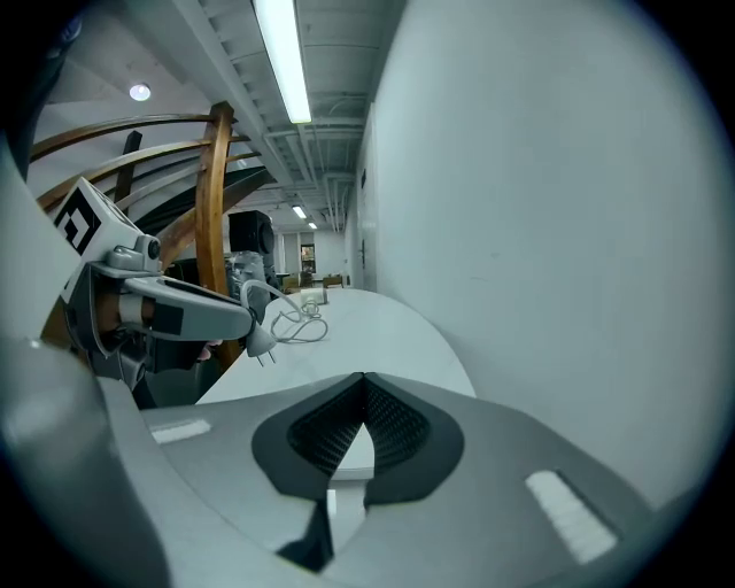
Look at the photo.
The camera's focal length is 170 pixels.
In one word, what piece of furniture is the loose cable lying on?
Table
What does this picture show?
A fisheye view from a gripper shows a white table beside a pale wall, with another gripper holding a plug on a cable at the left and wooden beams behind it.
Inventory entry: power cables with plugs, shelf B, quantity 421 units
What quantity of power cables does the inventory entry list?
421 units
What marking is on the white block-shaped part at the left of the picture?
It has a black-and-white square marker pattern.
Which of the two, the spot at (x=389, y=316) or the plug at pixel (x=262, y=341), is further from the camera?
the spot at (x=389, y=316)
